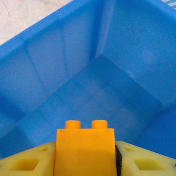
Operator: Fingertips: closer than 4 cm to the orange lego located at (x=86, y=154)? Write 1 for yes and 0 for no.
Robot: 1
